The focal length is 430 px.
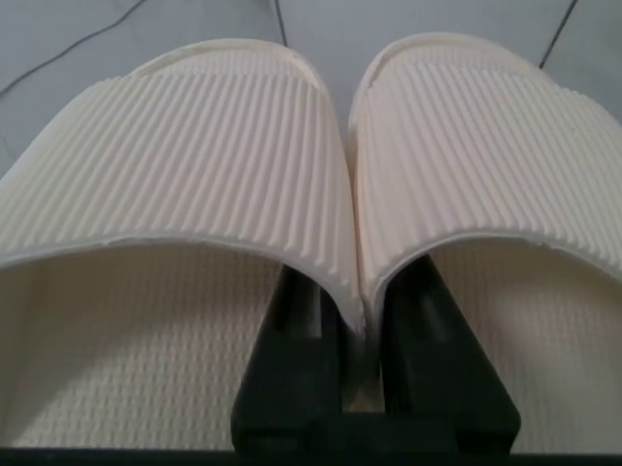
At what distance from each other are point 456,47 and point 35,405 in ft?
0.605

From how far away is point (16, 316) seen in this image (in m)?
0.119

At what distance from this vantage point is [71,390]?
11.9 cm

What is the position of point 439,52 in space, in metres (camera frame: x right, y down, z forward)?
(0.049, -0.068, 0.157)

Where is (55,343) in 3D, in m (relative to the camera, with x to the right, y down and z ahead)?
(-0.074, 0.032, 0.125)

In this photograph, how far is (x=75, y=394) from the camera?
117 mm

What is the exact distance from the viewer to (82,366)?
0.120 metres

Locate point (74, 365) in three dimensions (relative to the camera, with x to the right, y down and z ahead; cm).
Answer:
(-6.7, 3.8, 12.2)

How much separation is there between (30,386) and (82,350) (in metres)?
0.018

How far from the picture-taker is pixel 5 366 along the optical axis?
0.119 metres

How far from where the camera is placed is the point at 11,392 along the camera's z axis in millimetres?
120

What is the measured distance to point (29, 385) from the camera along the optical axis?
123 millimetres

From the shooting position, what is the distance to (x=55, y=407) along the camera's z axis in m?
0.118

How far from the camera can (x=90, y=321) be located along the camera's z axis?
12.1cm
